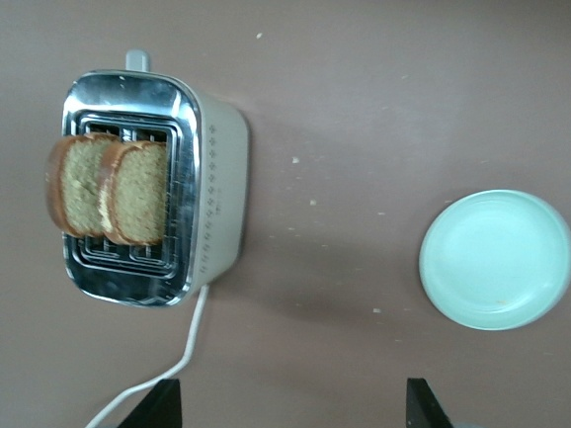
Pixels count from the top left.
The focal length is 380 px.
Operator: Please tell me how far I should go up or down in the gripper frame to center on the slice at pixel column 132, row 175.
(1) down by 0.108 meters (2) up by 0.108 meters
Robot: (2) up by 0.108 meters
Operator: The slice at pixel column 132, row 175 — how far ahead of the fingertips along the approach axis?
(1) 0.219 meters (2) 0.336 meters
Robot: (1) 0.219 meters
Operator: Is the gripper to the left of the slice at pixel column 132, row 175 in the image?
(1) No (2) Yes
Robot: (1) No
